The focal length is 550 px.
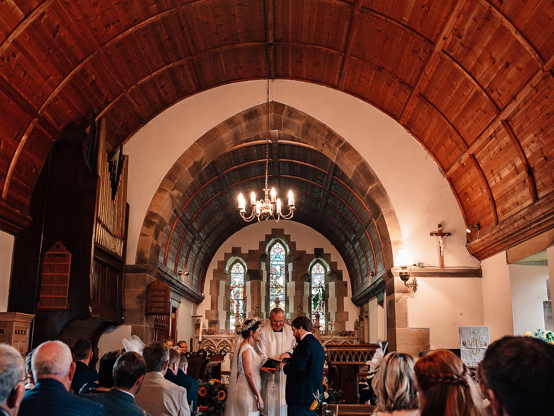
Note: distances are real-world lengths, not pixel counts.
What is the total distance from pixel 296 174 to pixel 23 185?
26.7 feet

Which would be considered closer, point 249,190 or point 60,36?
point 60,36

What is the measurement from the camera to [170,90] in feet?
30.2

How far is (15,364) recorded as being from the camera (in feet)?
6.41

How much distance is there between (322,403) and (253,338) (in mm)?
1279

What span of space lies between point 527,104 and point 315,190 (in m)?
8.83

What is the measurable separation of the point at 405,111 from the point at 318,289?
36.1ft

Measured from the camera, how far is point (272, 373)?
5652mm

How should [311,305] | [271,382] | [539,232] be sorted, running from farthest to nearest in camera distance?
[311,305], [539,232], [271,382]

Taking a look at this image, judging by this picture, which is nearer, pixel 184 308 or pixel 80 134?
pixel 80 134

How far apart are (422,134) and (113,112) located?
4.97 m

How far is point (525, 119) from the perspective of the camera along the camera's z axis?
6562 millimetres

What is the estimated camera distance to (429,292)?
29.1 feet

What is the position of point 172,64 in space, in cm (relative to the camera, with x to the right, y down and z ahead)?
(-160, -220, 843)

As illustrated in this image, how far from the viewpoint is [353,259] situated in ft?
54.5

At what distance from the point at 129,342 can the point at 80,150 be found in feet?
13.6

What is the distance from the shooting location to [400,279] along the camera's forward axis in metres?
8.88

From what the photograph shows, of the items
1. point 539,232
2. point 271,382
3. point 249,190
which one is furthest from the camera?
point 249,190

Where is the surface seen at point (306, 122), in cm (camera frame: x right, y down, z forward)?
(52, -149, 966)

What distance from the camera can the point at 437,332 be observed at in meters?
8.72

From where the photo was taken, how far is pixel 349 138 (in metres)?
9.49

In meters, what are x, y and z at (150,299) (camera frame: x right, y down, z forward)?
(-2.07, 1.50, 9.01)
